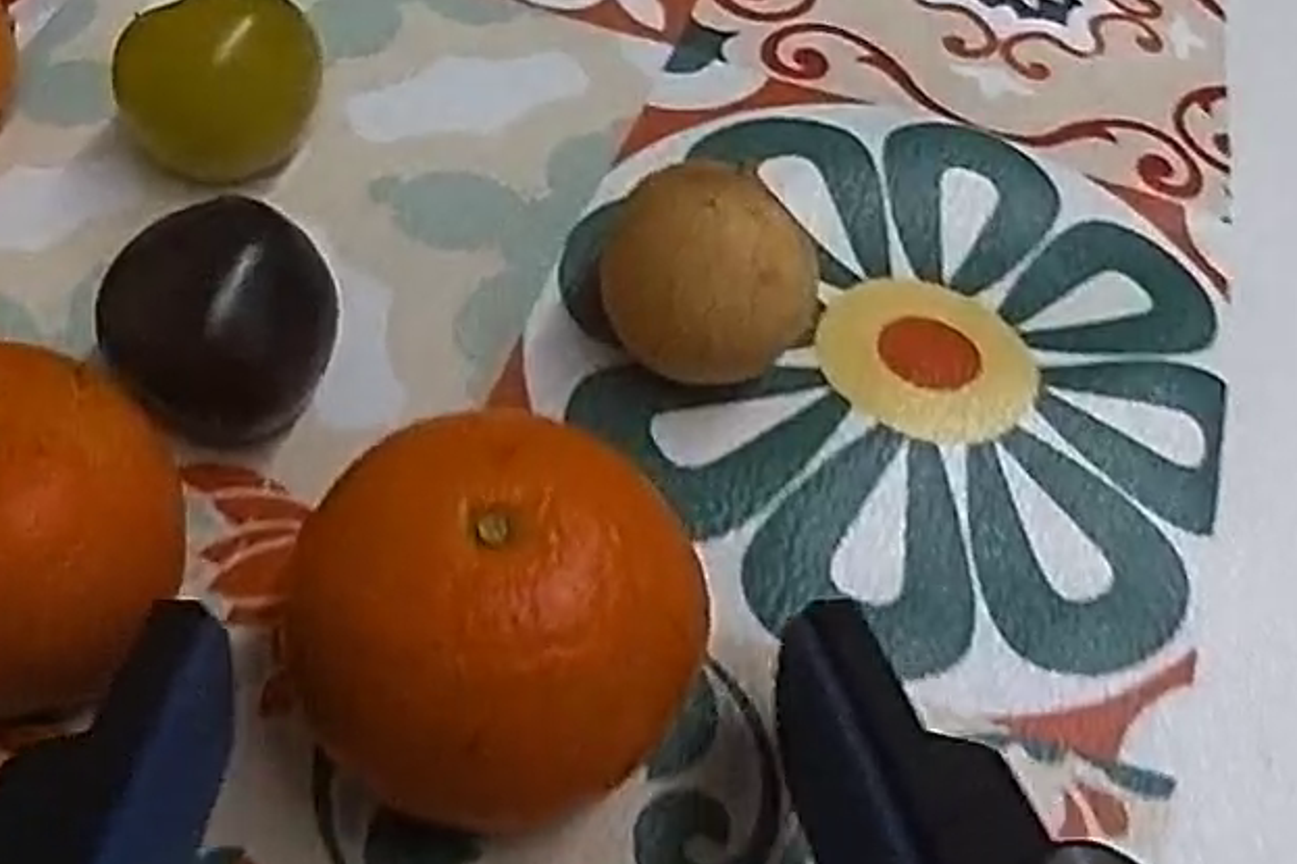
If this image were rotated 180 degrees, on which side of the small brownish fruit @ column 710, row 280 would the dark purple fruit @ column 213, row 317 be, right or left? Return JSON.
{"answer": "right"}

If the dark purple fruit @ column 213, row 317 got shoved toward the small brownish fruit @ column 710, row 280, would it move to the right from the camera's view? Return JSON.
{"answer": "yes"}

